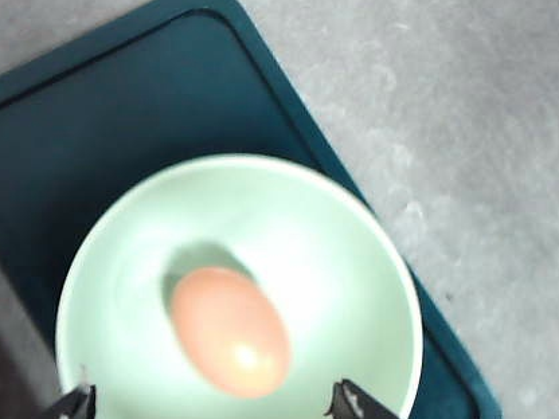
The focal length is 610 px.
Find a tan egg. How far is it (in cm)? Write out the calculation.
Position in the image: (230, 331)
Endpoints: (196, 269), (265, 395)
Size in the image = sqrt((265 - 196)**2 + (395 - 269)**2) = 144 px
True size ~ 6.3 cm
Depth = focal length * true size / size in the image = 610 * 6.3 / 144 = 26.7 cm
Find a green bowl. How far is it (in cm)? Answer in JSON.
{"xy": [363, 282], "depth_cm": 25.9}
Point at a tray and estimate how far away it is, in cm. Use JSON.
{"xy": [109, 94], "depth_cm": 29.6}
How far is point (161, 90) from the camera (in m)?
0.300
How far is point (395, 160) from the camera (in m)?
0.313
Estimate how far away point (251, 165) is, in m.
0.245
